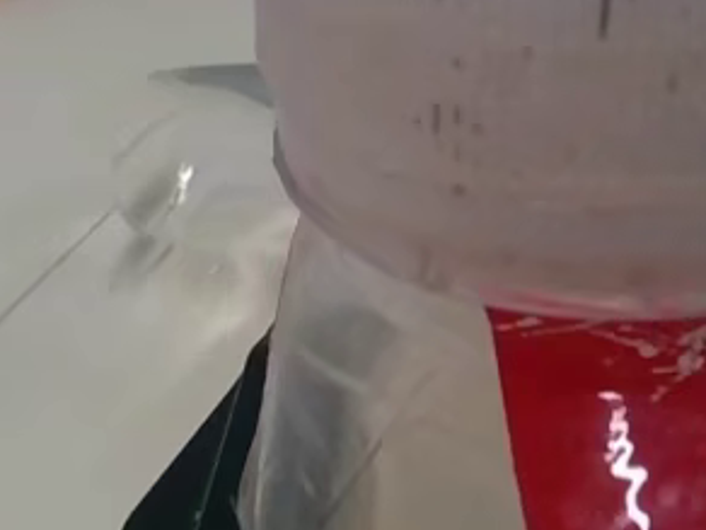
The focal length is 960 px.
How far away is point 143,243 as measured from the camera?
35.5 centimetres

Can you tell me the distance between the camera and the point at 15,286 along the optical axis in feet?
1.13

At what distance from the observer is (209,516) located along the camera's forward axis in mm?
68

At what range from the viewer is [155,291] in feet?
1.08

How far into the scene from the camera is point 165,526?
0.226 feet

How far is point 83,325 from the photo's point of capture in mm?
323

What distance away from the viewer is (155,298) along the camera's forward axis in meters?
0.33
